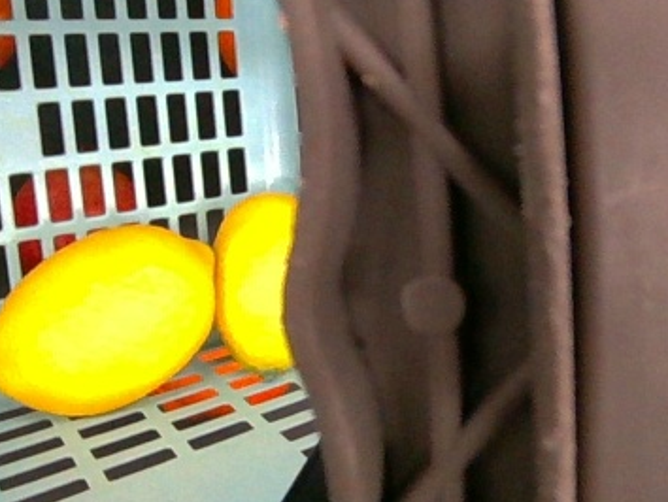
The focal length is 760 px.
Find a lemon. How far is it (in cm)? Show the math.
Pixel: (97, 327)
Edges: (23, 281), (188, 359)
Apparent size = √((188 - 23)² + (359 - 281)²) = 183 px
Real size ≈ 6.5 cm
Distance = focal length · real size / apparent size = 760 · 6.5 / 183 = 27.0 cm
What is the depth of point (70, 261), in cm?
26.8
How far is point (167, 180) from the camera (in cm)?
32.1
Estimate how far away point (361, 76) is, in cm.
7.2
